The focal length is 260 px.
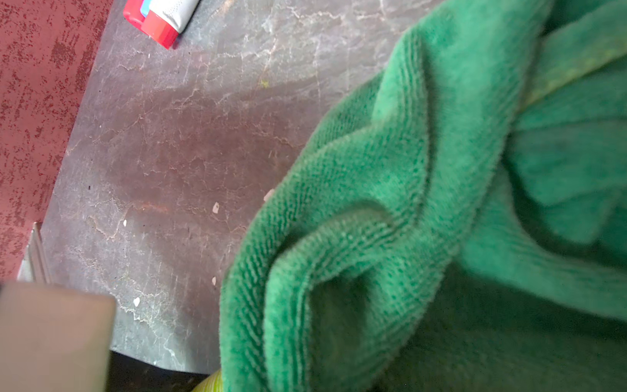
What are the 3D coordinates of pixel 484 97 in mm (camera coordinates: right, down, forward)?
(45, -25, 74)

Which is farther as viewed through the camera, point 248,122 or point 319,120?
point 248,122

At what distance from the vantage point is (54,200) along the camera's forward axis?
0.43 metres

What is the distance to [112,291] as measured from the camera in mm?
235

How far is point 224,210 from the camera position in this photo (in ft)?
0.55

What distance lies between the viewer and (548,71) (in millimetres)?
73

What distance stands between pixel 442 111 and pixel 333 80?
0.07 metres

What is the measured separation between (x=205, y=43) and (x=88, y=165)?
0.28 meters

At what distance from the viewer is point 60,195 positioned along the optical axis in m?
0.41

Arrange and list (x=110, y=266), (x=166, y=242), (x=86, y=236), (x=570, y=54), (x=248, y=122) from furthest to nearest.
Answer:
(x=86, y=236), (x=110, y=266), (x=166, y=242), (x=248, y=122), (x=570, y=54)

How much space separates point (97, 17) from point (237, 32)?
510 millimetres

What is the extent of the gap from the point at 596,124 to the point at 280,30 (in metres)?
0.16

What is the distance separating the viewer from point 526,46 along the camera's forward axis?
73mm

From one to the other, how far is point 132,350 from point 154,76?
25.5 centimetres

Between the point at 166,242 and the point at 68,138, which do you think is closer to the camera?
the point at 166,242

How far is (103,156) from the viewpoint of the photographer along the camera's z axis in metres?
0.32

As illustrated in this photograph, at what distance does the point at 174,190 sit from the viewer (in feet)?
0.68

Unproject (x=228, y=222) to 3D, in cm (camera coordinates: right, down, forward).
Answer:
(-5.5, 1.6, 16.3)

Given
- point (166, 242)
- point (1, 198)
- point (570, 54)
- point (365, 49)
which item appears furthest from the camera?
point (1, 198)

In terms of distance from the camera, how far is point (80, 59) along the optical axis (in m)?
0.47

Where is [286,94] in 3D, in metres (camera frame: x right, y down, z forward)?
(-0.017, -0.058, 0.156)

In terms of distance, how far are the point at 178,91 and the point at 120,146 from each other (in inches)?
4.88

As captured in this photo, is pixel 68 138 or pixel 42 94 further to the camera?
pixel 68 138
